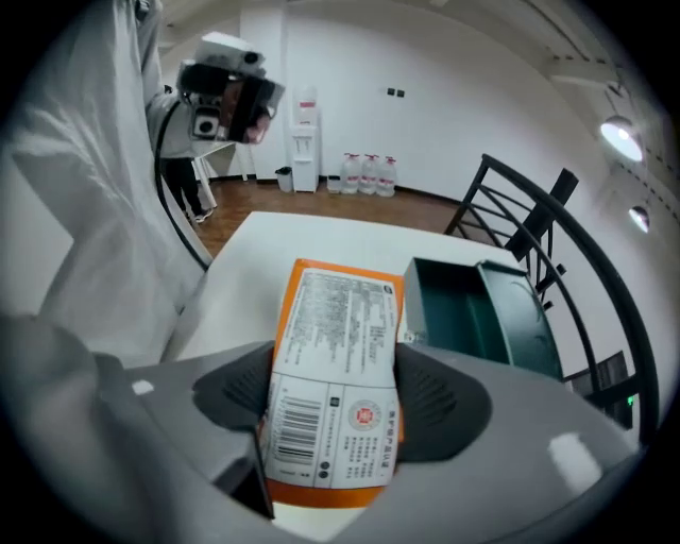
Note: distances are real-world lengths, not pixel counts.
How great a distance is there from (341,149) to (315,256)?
2155 millimetres

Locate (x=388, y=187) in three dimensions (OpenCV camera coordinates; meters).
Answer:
(0.660, -1.121, 2.035)

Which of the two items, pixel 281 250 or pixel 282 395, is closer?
pixel 282 395

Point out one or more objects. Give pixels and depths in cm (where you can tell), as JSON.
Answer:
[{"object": "tissue box", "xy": [337, 372]}, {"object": "green box", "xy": [485, 309], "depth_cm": 20.8}]

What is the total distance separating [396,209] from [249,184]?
224.1cm

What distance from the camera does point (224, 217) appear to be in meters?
1.641

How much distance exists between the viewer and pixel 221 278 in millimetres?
248

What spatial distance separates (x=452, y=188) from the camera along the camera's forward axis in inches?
80.15

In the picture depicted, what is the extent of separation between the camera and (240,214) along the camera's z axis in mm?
1678

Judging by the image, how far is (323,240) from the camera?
0.328 metres

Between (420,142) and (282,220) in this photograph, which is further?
(420,142)

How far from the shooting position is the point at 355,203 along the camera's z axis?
6.284 ft

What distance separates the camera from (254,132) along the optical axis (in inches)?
5.95

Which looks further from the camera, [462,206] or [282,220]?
[462,206]

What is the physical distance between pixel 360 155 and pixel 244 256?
7.181 feet

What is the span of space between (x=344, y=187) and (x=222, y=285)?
210.2 centimetres

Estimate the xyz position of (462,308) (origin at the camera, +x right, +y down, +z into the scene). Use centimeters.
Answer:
(21.4, 7.1, 23.7)

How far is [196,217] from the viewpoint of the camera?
1.584 metres
